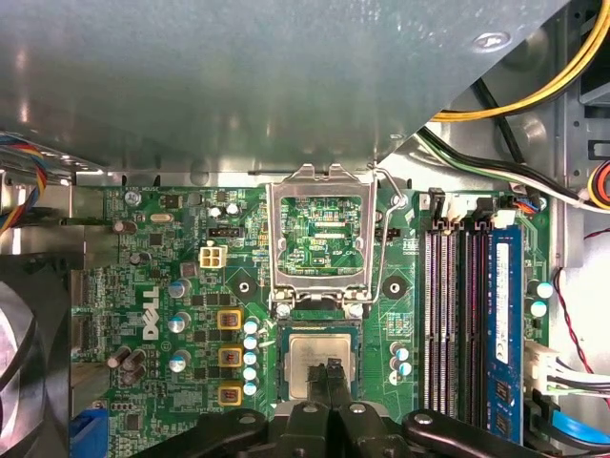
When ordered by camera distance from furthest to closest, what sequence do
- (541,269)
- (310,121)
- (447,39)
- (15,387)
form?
(541,269), (15,387), (310,121), (447,39)

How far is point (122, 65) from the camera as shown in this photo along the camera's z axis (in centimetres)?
7.2

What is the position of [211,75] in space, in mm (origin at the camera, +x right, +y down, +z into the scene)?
(-19, -32, 77)

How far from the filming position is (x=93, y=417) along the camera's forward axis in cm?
18.1

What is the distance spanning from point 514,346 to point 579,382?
0.03m

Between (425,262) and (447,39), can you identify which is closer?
(447,39)

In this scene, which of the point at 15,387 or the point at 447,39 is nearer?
the point at 447,39

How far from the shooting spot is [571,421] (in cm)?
16.8

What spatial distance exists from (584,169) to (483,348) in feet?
0.36

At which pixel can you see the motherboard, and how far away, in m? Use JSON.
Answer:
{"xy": [191, 214], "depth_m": 0.188}

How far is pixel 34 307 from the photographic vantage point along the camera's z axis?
0.12 m

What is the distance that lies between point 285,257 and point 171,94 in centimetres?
11.4

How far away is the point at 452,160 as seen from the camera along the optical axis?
0.607 feet

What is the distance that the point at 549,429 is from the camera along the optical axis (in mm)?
166

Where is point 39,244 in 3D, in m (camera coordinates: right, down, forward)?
(-0.111, 0.005, 0.156)

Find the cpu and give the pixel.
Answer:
(307, 368)

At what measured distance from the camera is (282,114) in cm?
10.1

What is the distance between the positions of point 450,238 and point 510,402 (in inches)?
3.05

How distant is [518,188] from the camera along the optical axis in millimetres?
193
